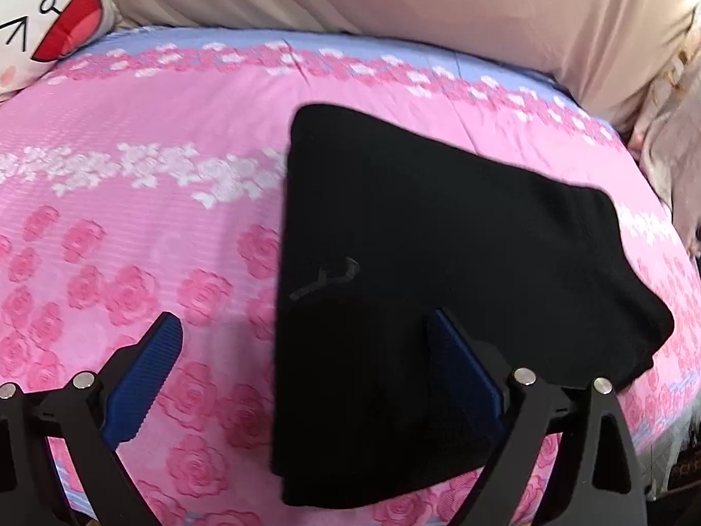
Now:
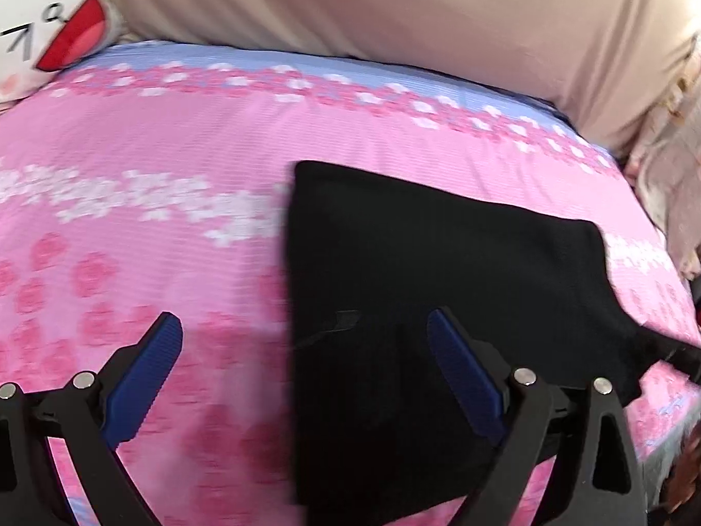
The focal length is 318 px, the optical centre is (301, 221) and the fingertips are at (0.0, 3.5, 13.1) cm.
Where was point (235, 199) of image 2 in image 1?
[222, 164]
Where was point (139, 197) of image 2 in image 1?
[129, 167]
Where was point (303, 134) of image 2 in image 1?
[293, 103]
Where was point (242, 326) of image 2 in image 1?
[223, 283]
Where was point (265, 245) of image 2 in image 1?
[249, 205]
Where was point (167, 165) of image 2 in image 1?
[158, 136]
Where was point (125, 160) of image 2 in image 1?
[117, 135]
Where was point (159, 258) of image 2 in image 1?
[146, 221]
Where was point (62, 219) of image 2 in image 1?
[56, 192]
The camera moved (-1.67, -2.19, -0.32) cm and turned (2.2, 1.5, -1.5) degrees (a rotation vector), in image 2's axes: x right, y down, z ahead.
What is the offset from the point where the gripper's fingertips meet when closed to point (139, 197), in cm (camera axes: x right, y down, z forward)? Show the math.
Same point in image 1: (129, 167)
Lens distortion: too large to triangulate
Depth: about 25.8 cm
Right of the camera: about -14.5 cm
Down from the camera: about -2.1 cm
From the fingertips = (right, down, depth) - fingertips = (-14.5, -2.1, 25.8) - (0.0, 3.5, 13.1) = (-14.5, -5.6, 12.7) cm
Between the fingers? no
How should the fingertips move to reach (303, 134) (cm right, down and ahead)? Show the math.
Same point in image 1: (293, 103)
Lens distortion: too large to triangulate
Depth: about 34.2 cm
Right of the camera: about 0.2 cm
Down from the camera: about -9.6 cm
From the fingertips = (right, down, depth) - fingertips = (0.2, -9.6, 34.2) - (0.0, 3.5, 13.1) = (0.2, -13.1, 21.1) cm
Between the fingers? no
